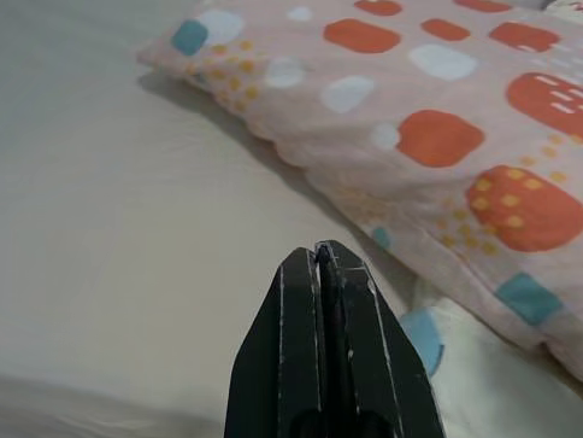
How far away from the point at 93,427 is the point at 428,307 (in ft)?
0.95

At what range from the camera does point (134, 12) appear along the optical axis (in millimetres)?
808

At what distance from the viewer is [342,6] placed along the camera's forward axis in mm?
507

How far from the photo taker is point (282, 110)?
1.529 ft

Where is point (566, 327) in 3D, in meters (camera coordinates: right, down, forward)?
(0.179, 0.070, 0.325)

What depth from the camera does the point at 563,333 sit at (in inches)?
12.91

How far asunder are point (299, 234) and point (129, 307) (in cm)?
17.1

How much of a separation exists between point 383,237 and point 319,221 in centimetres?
7.9

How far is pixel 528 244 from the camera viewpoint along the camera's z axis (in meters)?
0.34

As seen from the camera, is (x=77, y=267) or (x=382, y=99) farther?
(x=77, y=267)

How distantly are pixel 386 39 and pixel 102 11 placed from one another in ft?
1.87

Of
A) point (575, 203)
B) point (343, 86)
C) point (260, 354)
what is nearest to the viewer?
point (260, 354)

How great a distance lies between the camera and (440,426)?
66 mm

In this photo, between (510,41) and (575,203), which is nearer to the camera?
(575,203)

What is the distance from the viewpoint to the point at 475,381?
0.33 meters

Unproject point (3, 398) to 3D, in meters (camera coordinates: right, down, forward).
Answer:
(-0.247, 0.153, 0.419)

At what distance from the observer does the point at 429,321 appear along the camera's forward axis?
1.202 feet

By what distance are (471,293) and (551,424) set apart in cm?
9.5

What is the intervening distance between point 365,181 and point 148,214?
0.752ft

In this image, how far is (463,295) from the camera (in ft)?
1.21

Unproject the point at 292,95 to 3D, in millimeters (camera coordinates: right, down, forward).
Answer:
(0, -115, 460)

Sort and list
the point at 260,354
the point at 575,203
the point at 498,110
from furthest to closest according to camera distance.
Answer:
1. the point at 498,110
2. the point at 575,203
3. the point at 260,354

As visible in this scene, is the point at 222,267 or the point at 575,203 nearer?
the point at 575,203
